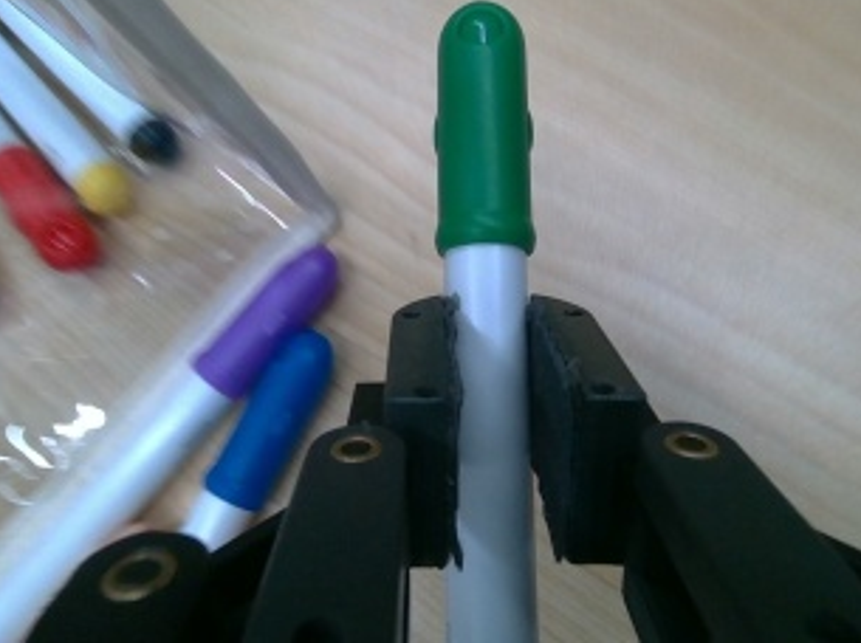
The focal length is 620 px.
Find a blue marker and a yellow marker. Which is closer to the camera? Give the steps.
Blue marker: pixel (289, 387), depth: about 15.8 cm
Yellow marker: pixel (83, 162), depth: about 18.1 cm
Compare the depths: 15.8 < 18.1
Closer to the camera: blue marker
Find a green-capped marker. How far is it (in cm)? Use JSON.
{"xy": [481, 133], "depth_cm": 10.7}
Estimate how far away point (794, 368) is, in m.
0.162
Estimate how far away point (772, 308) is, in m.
0.167
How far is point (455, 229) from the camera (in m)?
0.107
